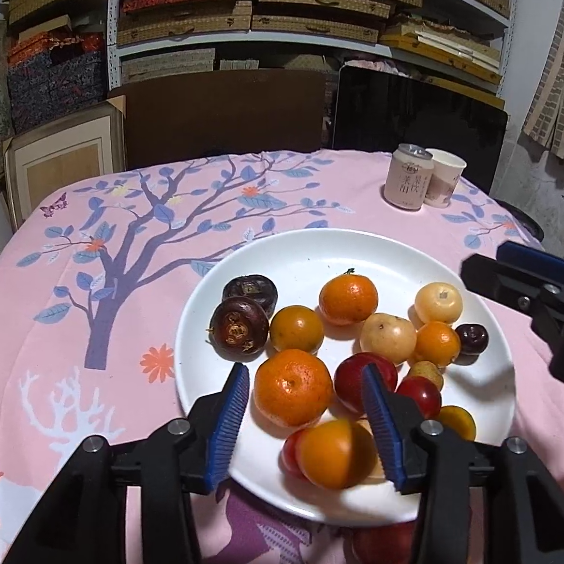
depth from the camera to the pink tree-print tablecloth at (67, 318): 21.9 cm
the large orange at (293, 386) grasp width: 4.5 cm
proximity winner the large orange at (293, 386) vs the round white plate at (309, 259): The large orange
